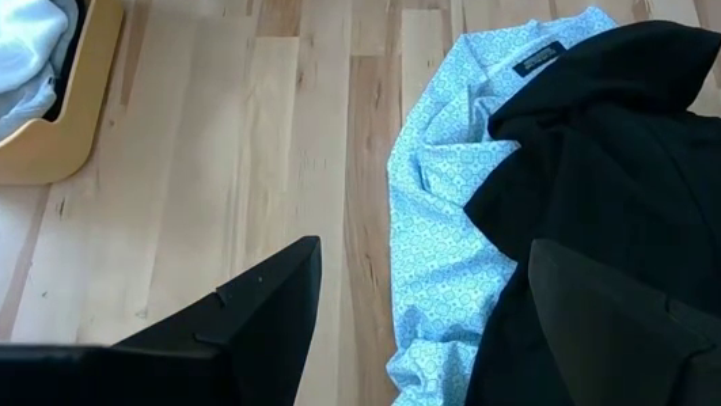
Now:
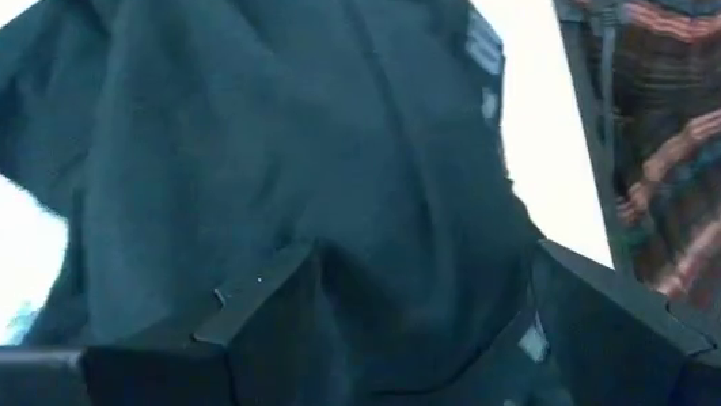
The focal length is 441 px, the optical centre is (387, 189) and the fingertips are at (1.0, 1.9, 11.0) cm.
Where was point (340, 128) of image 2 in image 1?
[677, 229]
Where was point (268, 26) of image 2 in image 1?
[630, 173]
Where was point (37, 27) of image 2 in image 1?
[509, 169]
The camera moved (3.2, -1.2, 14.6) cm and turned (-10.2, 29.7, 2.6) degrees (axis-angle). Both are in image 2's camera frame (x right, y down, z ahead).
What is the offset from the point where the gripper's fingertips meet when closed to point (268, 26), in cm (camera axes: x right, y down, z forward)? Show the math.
Match in image 1: (630, 173)
Lens distortion: small
Corrected for the turn = (630, 173) rotated by (10.2, -29.7, -2.6) degrees = (380, 93)
Shift in x = 380 - 268 = 112 px
Pixels from centre = 380 - 387 = -7 px
Depth = (focal length × move right - pixels from centre × move ahead) / shift = (441 × 3.2 - (-7) × 14.6) / 112 = (1411.2 - (-102.2)) / 112 = 1513.4 / 112 = 13.5 cm
Right of the camera = (x - centre x) × depth / focal length = (268 - 387) × 13.5 / 441 = -3.6 cm
Down from the camera = (y - centre y) × depth / focal length = (26 - 189) × 13.5 / 441 = -5.0 cm
From the fingertips = (right, down, depth) - fingertips = (-3.6, -5.0, 13.5) - (1.0, 1.9, 11.0) = (-4.6, -6.9, 2.5) cm
Would closing now pinch that exact spot? no
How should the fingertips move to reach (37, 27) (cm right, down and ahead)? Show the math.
Match in image 1: (509, 169)
Lens distortion: small
Corrected for the turn = (509, 169) rotated by (10.2, -29.7, -2.6) degrees = (272, 87)
Shift in x = 272 - 37 = 235 px
Pixels from centre = 272 - 387 = -115 px
Depth = (focal length × move right - pixels from centre × move ahead) / shift = (441 × 3.2 - (-115) × 14.6) / 235 = (1411.2 - (-1679)) / 235 = 3090.2 / 235 = 13.1 cm
Right of the camera ≈ -10.6 cm
Down from the camera ≈ -4.9 cm
From the fingertips = (right, down, depth) - fingertips = (-10.6, -4.9, 13.1) - (1.0, 1.9, 11.0) = (-11.6, -6.8, 2.1) cm
Would closing now pinch that exact spot? no
